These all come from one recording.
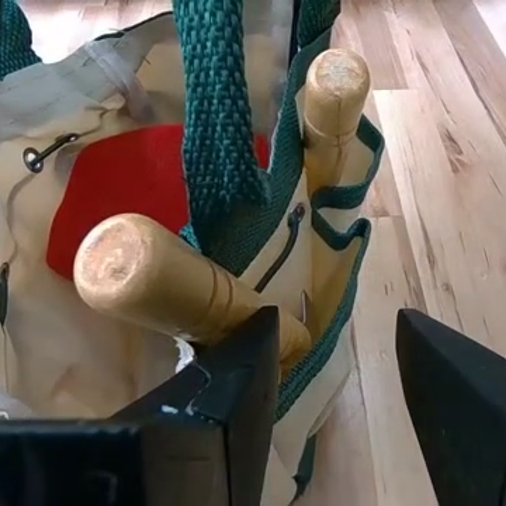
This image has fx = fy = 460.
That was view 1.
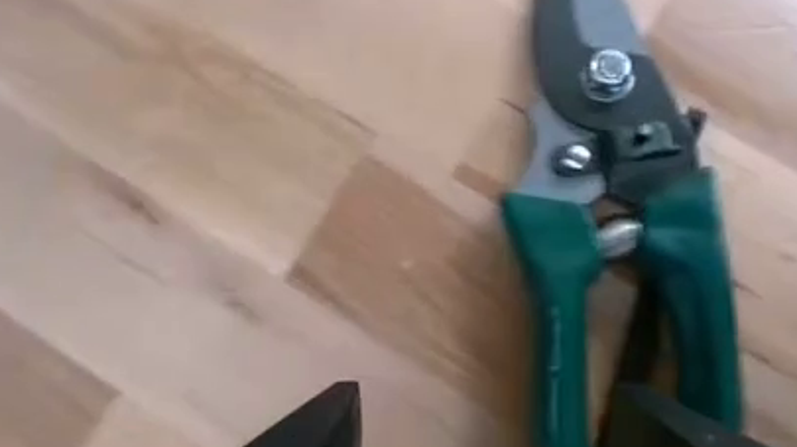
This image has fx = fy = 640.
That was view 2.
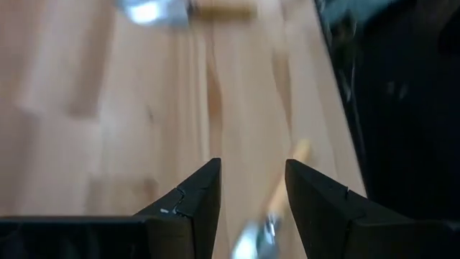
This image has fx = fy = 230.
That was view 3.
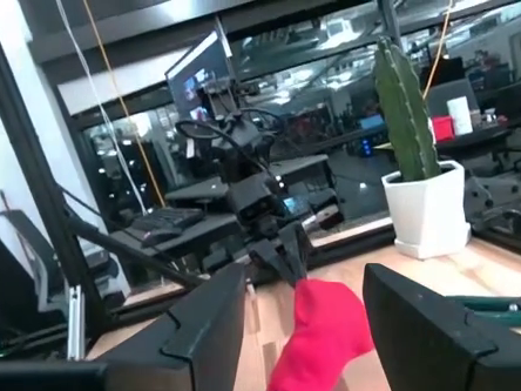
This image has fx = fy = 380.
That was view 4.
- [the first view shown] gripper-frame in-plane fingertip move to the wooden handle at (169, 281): left 3 centimetres / up 2 centimetres
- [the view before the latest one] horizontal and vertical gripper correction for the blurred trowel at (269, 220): right 2 centimetres / down 9 centimetres
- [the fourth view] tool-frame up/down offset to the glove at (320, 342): down 19 centimetres
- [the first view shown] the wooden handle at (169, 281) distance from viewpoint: 8 centimetres
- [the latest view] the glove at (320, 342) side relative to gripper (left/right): right
